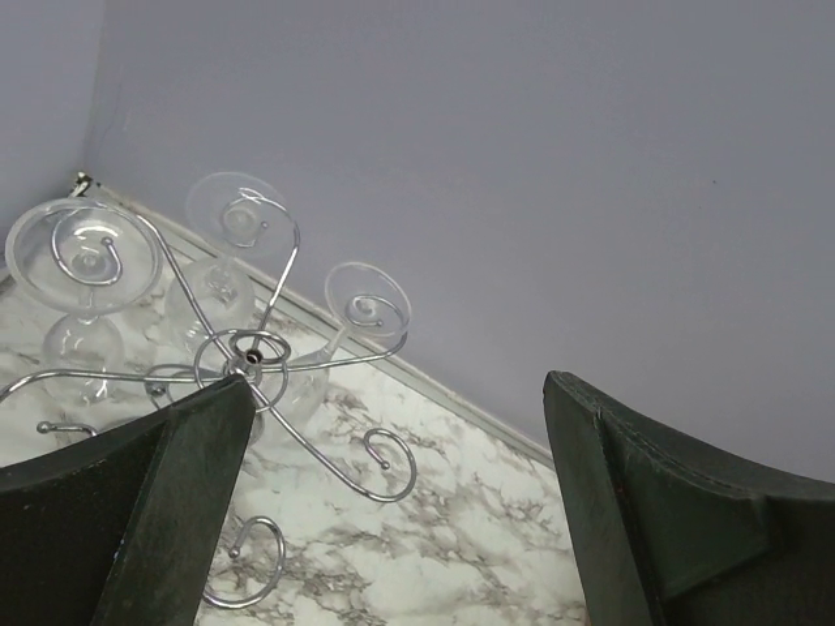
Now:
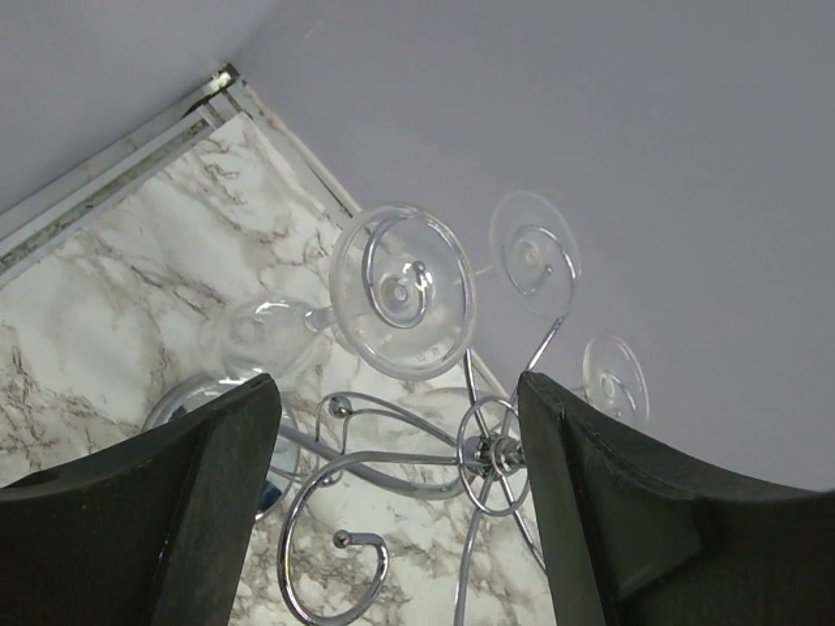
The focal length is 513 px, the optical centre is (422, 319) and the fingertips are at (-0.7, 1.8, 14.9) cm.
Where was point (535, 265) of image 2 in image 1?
[250, 224]
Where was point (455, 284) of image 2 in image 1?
[147, 246]
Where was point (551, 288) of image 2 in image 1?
[275, 239]
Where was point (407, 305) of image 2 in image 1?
[101, 268]
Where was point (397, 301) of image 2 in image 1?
[88, 267]
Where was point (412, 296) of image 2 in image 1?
[104, 261]
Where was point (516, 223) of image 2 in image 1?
[221, 199]
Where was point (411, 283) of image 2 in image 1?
[103, 253]
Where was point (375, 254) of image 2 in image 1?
[63, 238]
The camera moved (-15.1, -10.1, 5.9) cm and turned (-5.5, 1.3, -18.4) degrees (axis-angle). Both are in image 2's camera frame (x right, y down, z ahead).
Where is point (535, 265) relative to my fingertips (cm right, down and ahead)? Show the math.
Match in image 1: (250, 224)
Lens distortion: small
Without the rotation = (250, 224) rotated by (5.5, -1.3, 18.4) degrees = (280, 118)
Parallax in x = 280 - 535 = -255 px
Pixels from centre = 280 - 422 = -142 px
Depth = (focal length × move right - pixels from centre × move ahead) / parallax = (513 × (-15.1) - (-142) × 5.9) / (-255) = (-7746.3 - (-837.8)) / (-255) = -6908.5 / (-255) = 27.1 cm
Right of the camera = (x - centre x) × depth / focal length = (535 - 422) × 27.1 / 513 = 6.0 cm
Down from the camera = (y - centre y) × depth / focal length = (265 - 319) × 27.1 / 513 = -2.9 cm
Offset = (right, down, depth) - fingertips = (6.0, -2.9, 27.1) - (-0.7, 1.8, 14.9) = (6.7, -4.7, 12.2) cm
Is that point where the fingertips would close? no
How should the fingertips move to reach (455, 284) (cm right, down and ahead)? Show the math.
Match in image 1: (147, 246)
Lens distortion: small
Without the rotation = (147, 246) rotated by (5.5, -1.3, 18.4) degrees = (171, 105)
Parallax in x = 171 - 455 = -284 px
Pixels from centre = 171 - 422 = -251 px
Depth = (focal length × move right - pixels from centre × move ahead) / parallax = (513 × (-15.1) - (-251) × 5.9) / (-284) = (-7746.3 - (-1480.9)) / (-284) = -6265.4 / (-284) = 22.1 cm
Right of the camera = (x - centre x) × depth / focal length = (455 - 422) × 22.1 / 513 = 1.4 cm
Down from the camera = (y - centre y) × depth / focal length = (284 - 319) × 22.1 / 513 = -1.5 cm
Offset = (right, down, depth) - fingertips = (1.4, -1.5, 22.1) - (-0.7, 1.8, 14.9) = (2.1, -3.3, 7.2) cm
Is that point where the fingertips would close? no
